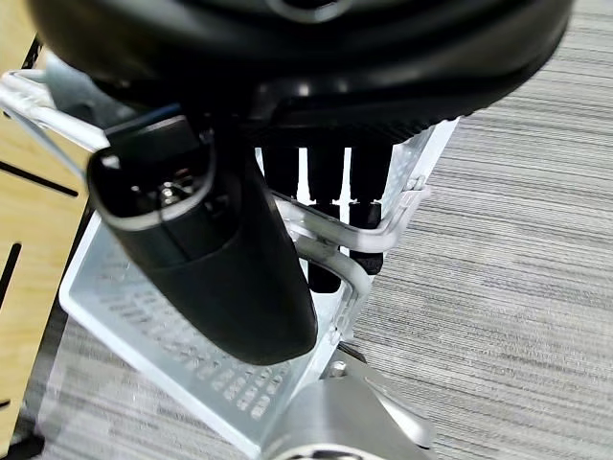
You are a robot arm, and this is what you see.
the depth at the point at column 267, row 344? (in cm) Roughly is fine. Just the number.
8

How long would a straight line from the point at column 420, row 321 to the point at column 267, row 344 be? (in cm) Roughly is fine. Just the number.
57

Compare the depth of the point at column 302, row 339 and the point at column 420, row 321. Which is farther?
point at column 420, row 321

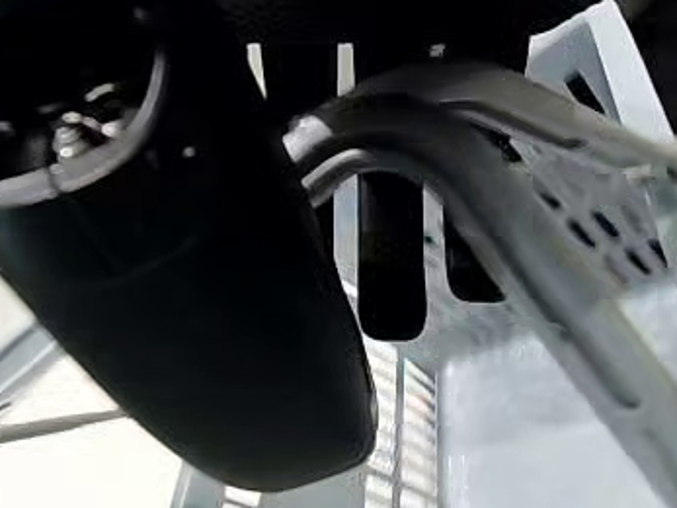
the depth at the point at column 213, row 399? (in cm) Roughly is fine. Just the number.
7

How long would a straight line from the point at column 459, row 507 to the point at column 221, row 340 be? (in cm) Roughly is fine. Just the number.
38

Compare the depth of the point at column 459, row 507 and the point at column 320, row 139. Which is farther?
point at column 459, row 507

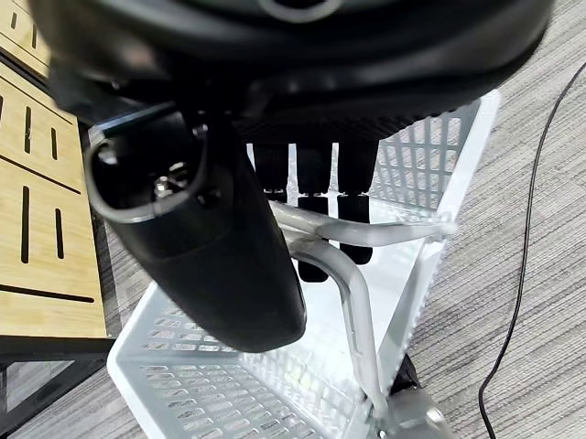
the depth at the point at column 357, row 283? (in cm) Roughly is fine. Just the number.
11

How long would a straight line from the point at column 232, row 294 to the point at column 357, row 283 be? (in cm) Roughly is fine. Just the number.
6

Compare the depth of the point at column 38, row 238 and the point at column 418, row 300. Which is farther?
point at column 38, row 238

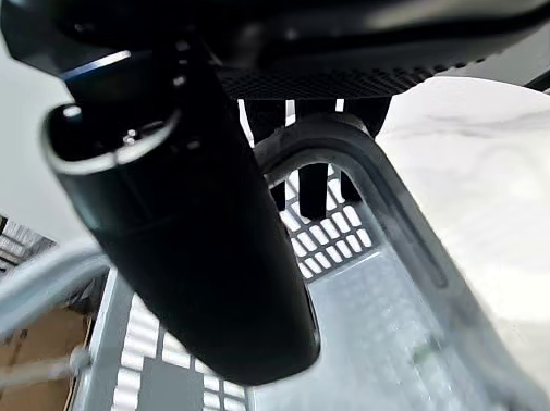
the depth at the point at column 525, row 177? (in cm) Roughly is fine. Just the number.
36

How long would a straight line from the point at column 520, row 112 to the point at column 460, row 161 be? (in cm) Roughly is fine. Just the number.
10

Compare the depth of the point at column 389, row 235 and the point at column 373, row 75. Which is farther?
point at column 389, row 235

